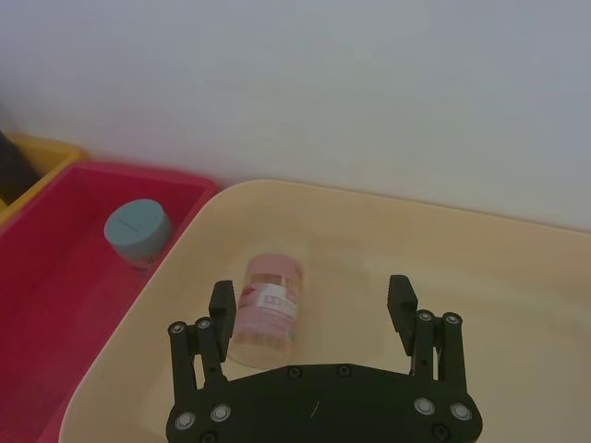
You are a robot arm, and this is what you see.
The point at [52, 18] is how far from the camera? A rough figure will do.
Roughly 30 centimetres.
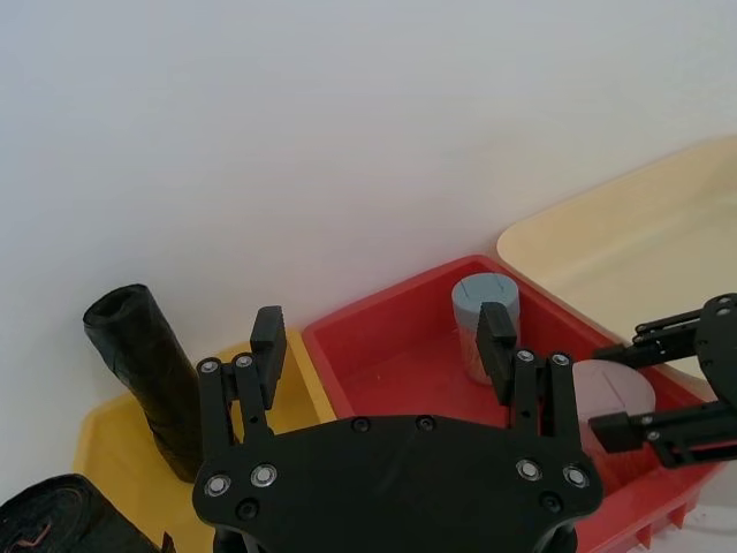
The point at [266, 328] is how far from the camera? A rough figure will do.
Roughly 16 centimetres.
